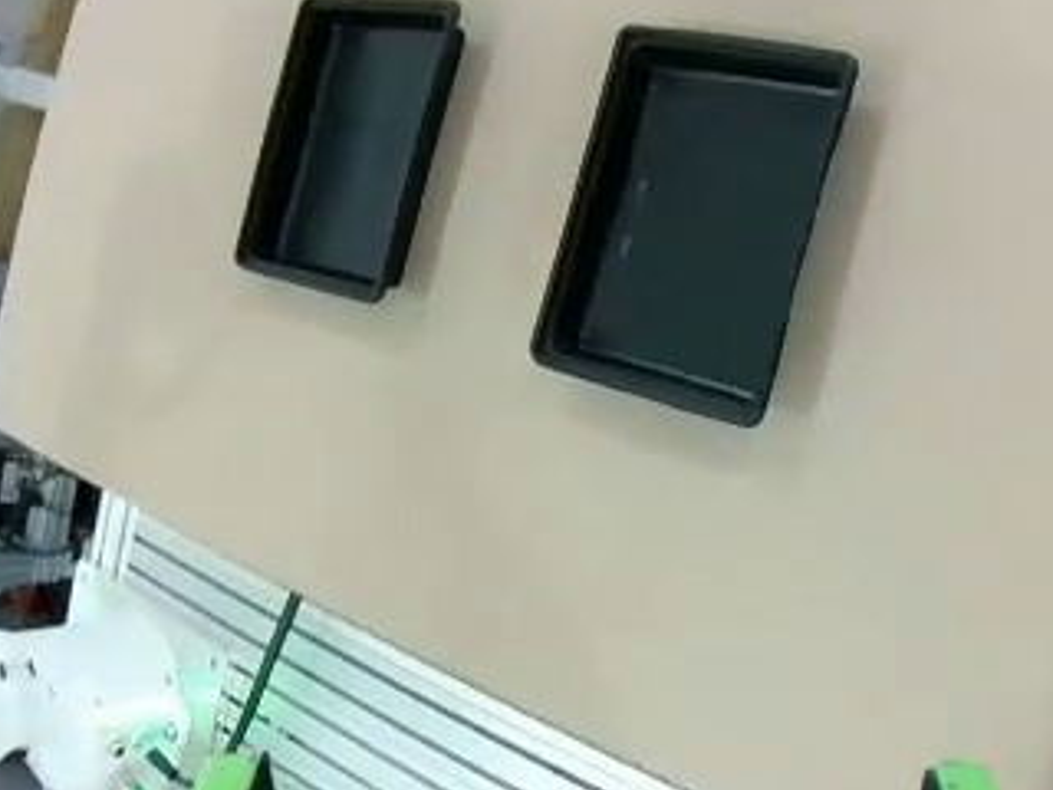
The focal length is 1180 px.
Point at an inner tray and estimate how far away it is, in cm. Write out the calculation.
Position in the image: (715, 130)
Opposite edges: (579, 182), (808, 245)
Size in pixels = √((808 − 579)² + (245 − 182)²) = 238 px
Physical size ≈ 12.7 cm
Distance = focal length × physical size / size in pixels = 1180 × 12.7 / 238 = 63.0 cm
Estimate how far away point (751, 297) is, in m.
0.592
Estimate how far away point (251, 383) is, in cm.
78.7
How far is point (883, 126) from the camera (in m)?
0.557
